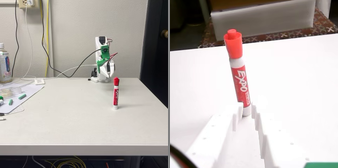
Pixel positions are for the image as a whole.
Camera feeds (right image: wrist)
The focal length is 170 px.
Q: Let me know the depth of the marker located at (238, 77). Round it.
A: Roughly 7 in from the viewpoint.
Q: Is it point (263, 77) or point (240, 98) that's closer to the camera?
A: Point (240, 98) sits closer.
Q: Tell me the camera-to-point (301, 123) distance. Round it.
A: About 9 in from the camera.
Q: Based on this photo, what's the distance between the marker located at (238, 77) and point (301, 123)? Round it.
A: Best guess: 4 in.
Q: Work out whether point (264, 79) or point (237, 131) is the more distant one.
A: Probably point (264, 79).
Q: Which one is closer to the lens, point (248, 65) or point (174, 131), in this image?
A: Going with point (174, 131).
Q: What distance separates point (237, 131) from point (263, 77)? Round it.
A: roughly 4 in
